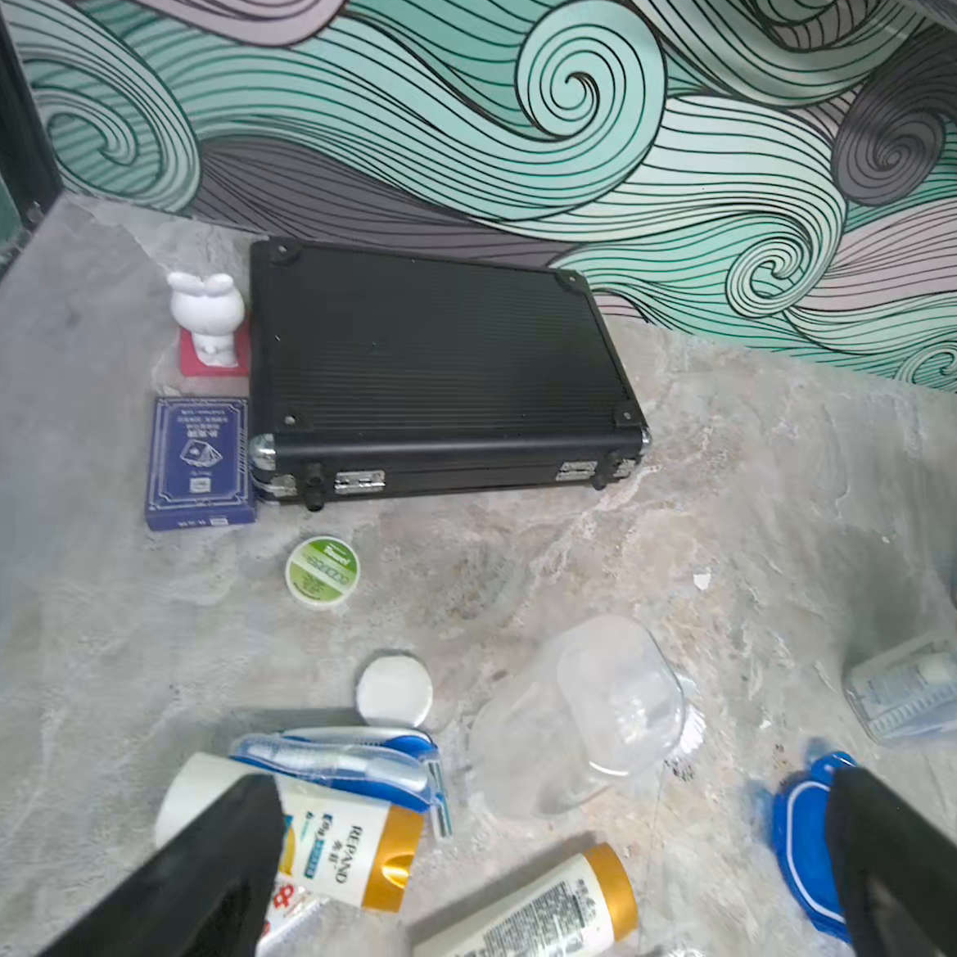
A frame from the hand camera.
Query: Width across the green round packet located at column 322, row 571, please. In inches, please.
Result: 1.8 inches
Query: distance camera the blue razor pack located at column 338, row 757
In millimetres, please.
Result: 285 millimetres
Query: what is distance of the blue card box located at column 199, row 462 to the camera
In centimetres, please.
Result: 36.4 centimetres
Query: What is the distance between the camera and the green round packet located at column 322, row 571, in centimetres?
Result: 36.5 centimetres
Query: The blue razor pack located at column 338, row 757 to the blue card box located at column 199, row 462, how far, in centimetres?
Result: 20.5 centimetres
